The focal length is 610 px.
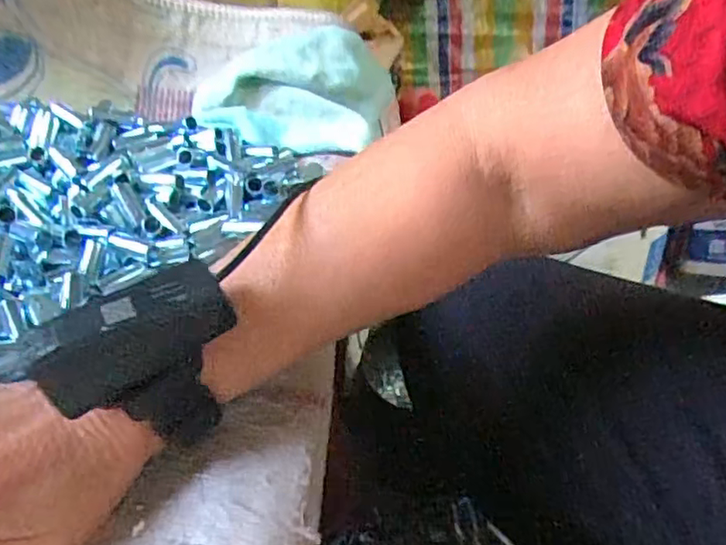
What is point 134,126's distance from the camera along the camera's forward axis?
0.503 meters

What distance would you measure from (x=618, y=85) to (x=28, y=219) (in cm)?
38.4

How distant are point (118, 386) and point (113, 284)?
18.3 cm

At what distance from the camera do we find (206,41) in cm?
60.0

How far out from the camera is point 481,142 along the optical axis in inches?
9.96

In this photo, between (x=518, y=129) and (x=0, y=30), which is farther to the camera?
(x=0, y=30)

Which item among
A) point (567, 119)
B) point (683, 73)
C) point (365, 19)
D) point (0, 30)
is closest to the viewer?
point (683, 73)

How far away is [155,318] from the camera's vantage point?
0.221m

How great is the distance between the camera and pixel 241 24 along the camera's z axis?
61.0cm

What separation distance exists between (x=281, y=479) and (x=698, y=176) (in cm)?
20.1

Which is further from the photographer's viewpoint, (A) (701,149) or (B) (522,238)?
(B) (522,238)

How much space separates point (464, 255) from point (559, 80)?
0.084m

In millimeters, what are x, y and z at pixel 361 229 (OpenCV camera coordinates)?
(0, -18, 261)

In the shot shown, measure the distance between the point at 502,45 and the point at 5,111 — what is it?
1.101 m

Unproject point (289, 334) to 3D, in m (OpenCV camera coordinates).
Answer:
(-0.032, 0.026, 0.260)

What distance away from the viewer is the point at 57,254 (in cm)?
40.8

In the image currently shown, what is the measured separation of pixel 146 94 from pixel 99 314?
44.0cm

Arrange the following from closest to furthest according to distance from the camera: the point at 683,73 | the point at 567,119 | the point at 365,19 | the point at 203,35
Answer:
the point at 683,73 → the point at 567,119 → the point at 203,35 → the point at 365,19

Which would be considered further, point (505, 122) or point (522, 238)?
point (522, 238)

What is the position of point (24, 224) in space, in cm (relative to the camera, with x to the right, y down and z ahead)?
(-23.4, -3.3, 41.8)

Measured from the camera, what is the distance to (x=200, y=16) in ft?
1.988

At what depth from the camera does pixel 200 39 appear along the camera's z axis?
23.63 inches

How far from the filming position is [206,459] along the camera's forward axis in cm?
26.7
